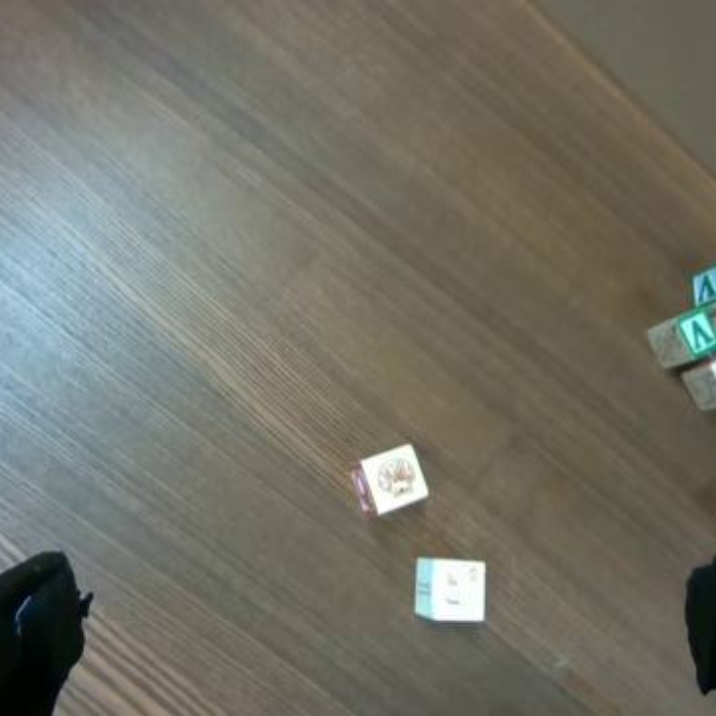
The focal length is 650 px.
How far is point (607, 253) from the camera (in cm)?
46.2
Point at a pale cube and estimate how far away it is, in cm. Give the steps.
Position in the image: (448, 577)
Endpoints: (416, 589), (484, 589)
Span in pixels = 484 - 416 = 68 px
Real span ≈ 3.6 cm
Depth = focal length * real span / span in pixels = 650 * 3.6 / 68 = 34.4 cm
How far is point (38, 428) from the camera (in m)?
0.324
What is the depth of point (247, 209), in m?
0.387
